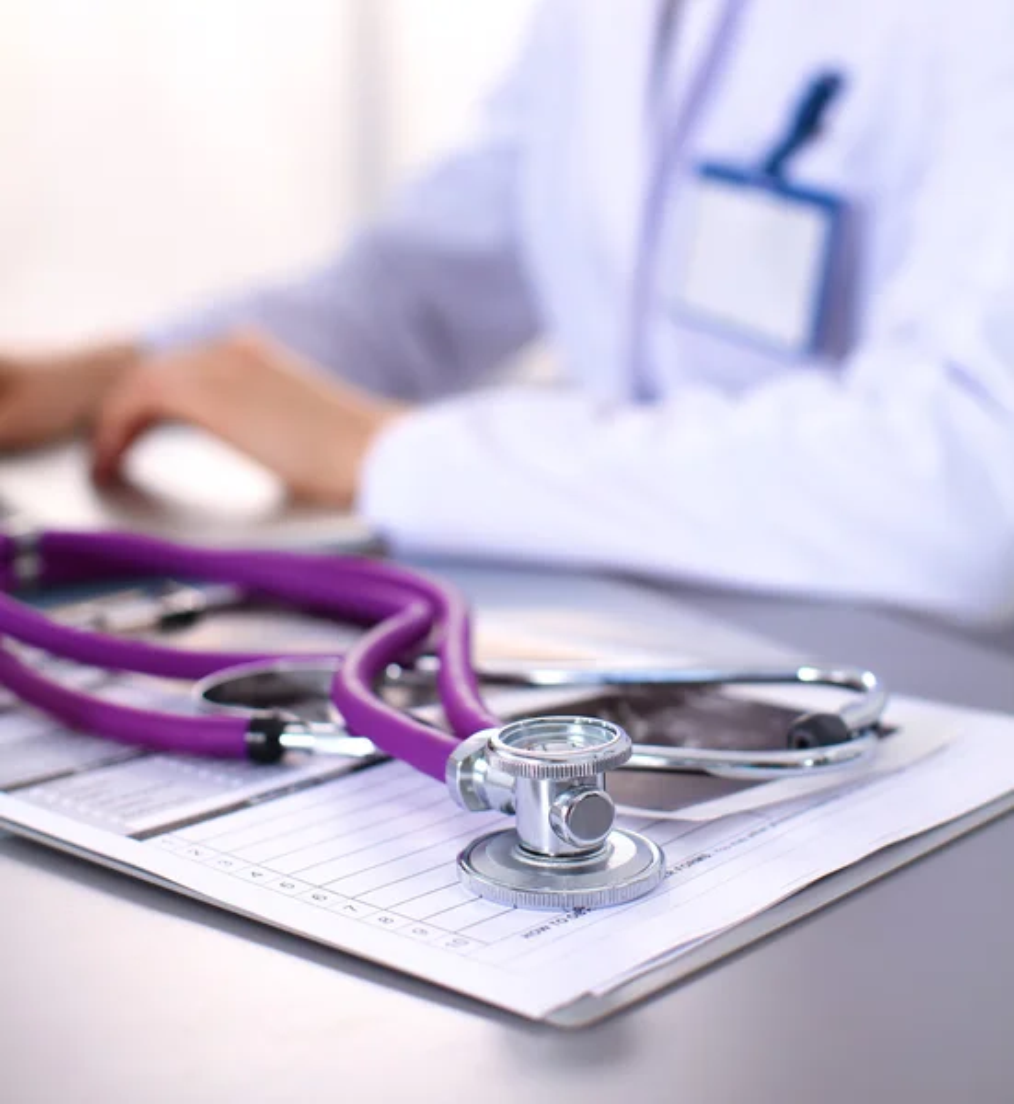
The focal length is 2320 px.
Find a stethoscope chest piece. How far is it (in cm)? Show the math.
Pixel: (551, 817)
Endpoints: (499, 729), (604, 904)
Size in pixels = √((604 − 499)² + (904 − 729)²) = 204 px
True size ≈ 5.3 cm
Depth = focal length × true size / size in pixels = 2320 × 5.3 / 204 = 60.3 cm
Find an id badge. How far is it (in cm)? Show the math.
Pixel: (755, 260)
Endpoints: (692, 177), (827, 350)
Size in pixels = √((827 − 692)² + (350 − 177)²) = 219 px
True size ≈ 10.3 cm
Depth = focal length × true size / size in pixels = 2320 × 10.3 / 219 = 109.1 cm
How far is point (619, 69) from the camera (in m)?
1.230
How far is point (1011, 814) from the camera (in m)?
0.648
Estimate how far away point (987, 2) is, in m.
0.979
